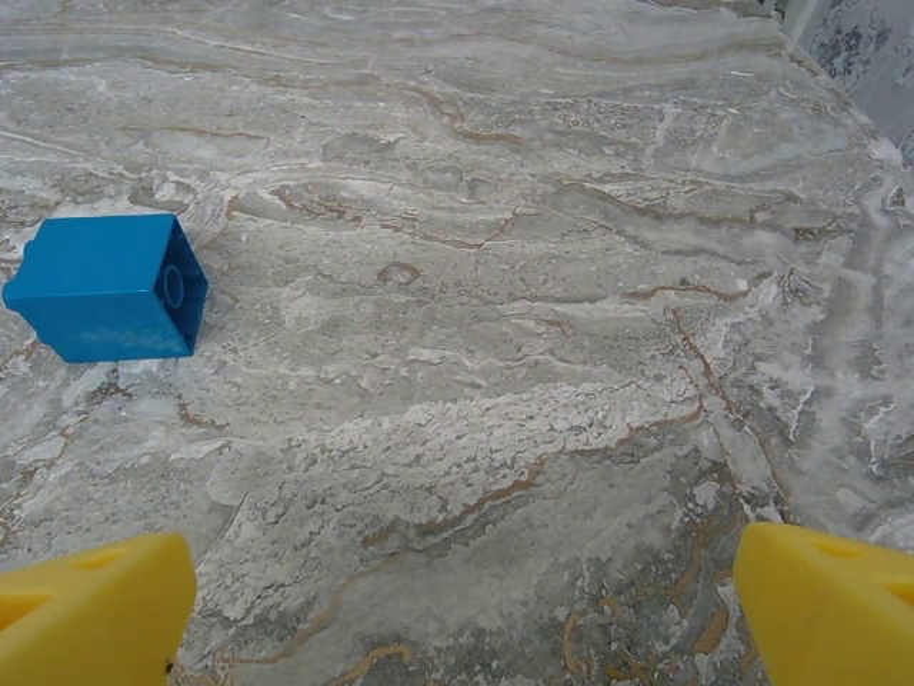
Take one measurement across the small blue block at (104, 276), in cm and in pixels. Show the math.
Real size ≈ 4.3 cm
Endpoints: (102, 218), (108, 359)
Size in the image = √((108 - 102)² + (359 - 218)²) = 141 px
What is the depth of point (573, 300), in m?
0.194
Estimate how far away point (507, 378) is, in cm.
17.5
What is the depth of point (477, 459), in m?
0.158
